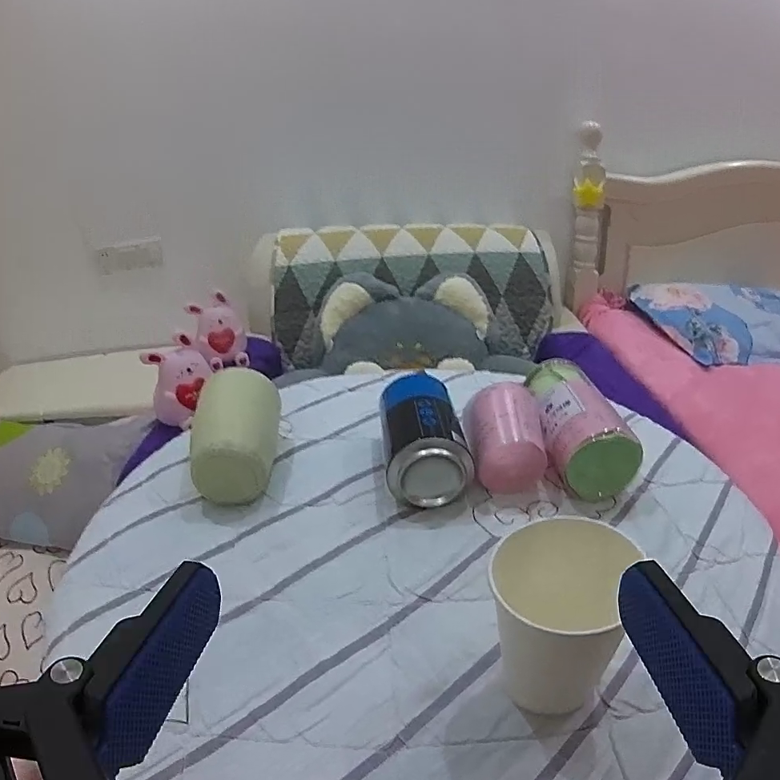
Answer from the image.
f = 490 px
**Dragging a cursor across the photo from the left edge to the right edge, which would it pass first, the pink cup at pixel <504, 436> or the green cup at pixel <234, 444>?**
the green cup

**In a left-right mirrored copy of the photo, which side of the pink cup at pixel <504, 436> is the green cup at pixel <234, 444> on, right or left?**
right

